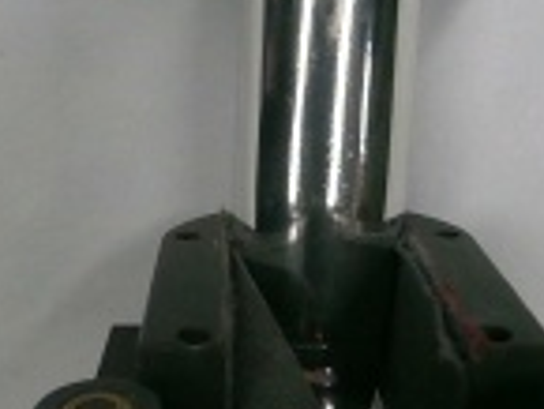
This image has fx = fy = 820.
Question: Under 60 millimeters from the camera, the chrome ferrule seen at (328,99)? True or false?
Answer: False

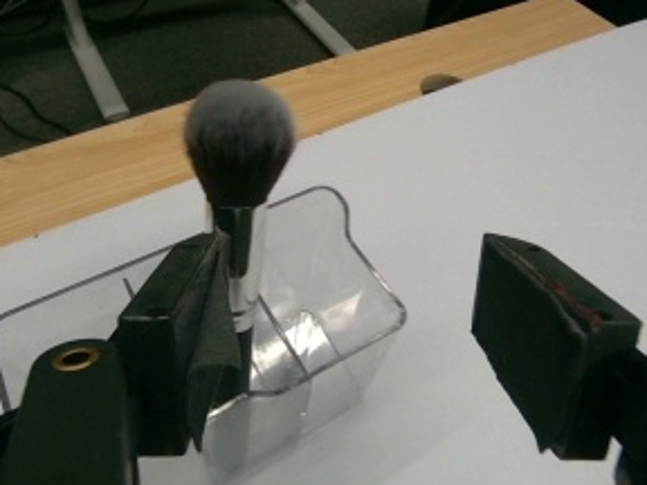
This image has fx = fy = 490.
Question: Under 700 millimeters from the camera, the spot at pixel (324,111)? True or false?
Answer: True

